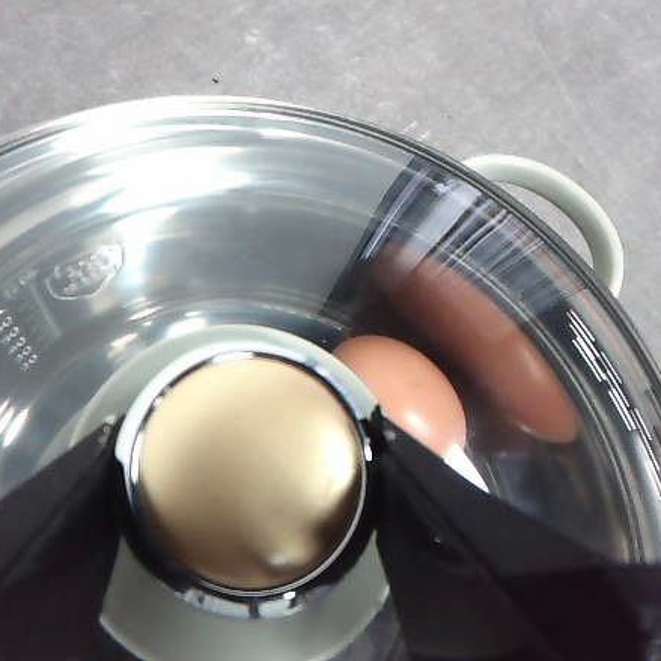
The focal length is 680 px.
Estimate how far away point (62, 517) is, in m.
0.092
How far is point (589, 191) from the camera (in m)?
0.382
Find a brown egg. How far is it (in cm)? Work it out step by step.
Position in the image: (417, 396)
Edge pixels: (358, 337), (463, 443)
Apparent size = √((463 − 358)² + (443 − 337)²) = 149 px
Physical size ≈ 4.9 cm
Depth = focal length × physical size / apparent size = 680 × 4.9 / 149 = 22.4 cm
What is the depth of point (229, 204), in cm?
21.4
